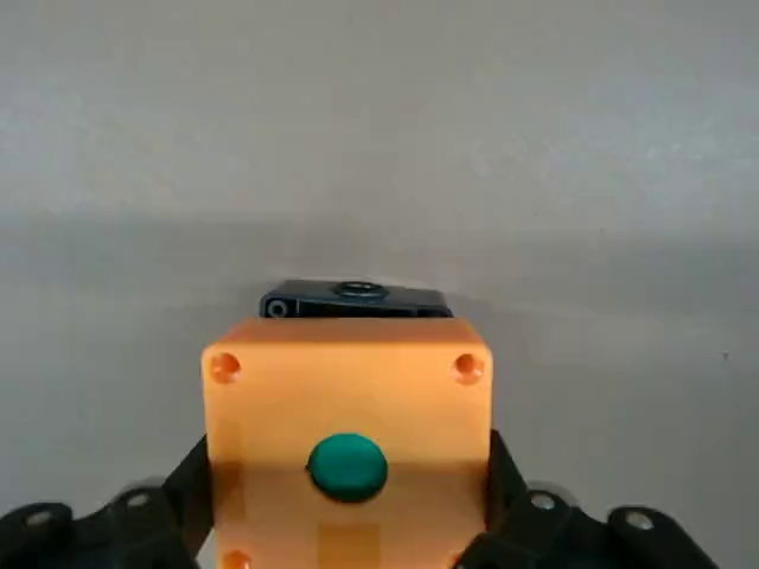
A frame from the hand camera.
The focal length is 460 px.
The gap between the jaw tips and the orange button box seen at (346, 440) is about 1.3 inches.
